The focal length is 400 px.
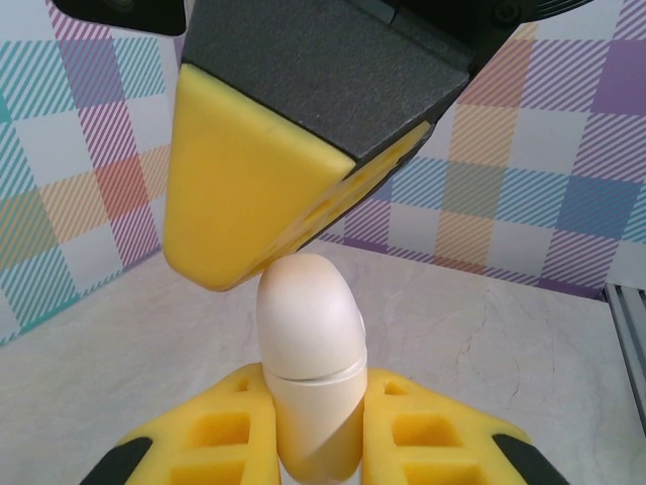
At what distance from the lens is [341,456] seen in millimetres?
76

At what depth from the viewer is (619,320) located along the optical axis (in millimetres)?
533

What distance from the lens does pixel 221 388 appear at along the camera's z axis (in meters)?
0.075

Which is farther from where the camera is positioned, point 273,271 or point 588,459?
point 588,459

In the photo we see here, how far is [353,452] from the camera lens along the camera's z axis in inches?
3.02

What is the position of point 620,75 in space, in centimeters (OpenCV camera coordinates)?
(38.7, -21.5, 50.1)

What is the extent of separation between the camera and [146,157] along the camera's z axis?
692 millimetres

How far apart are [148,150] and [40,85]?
0.196m

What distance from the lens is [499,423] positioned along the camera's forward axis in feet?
0.208

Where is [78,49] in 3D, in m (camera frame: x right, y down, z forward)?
(-0.335, -0.273, 0.550)

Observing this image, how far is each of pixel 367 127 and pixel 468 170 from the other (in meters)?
0.619

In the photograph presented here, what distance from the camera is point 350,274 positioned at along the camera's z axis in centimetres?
64.2

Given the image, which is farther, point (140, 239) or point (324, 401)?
point (140, 239)

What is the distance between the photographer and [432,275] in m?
0.637

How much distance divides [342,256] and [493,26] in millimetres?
610

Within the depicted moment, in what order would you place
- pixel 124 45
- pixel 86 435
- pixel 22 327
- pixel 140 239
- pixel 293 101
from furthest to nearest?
1. pixel 140 239
2. pixel 124 45
3. pixel 22 327
4. pixel 86 435
5. pixel 293 101

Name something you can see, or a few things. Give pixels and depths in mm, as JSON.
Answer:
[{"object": "white charging case", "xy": [308, 354], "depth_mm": 68}]

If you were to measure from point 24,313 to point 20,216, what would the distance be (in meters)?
0.136
